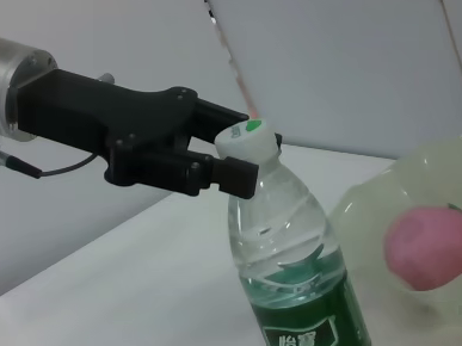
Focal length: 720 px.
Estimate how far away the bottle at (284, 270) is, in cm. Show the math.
Actual size ≈ 5.8 cm
Edge pixels: (242, 285), (340, 252)
Size in pixels = √((340 − 242)² + (285 − 252)²) = 103 px
Distance from the camera = focal length × actual size ÷ size in pixels = 720 × 5.8 ÷ 103 = 40.5 cm
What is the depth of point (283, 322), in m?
0.398
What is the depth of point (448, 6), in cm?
57.5
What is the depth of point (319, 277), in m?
0.393
